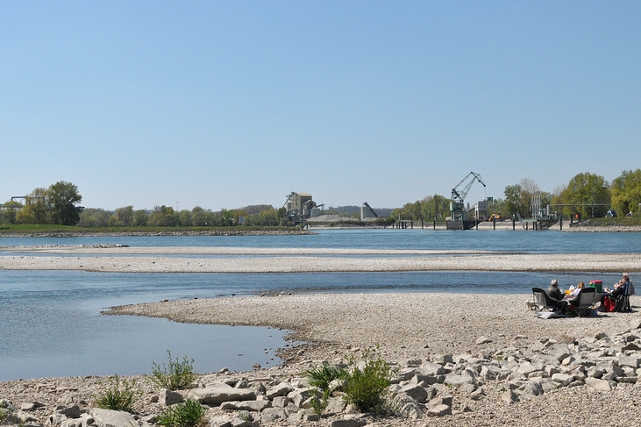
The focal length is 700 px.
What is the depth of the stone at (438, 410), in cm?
950.8
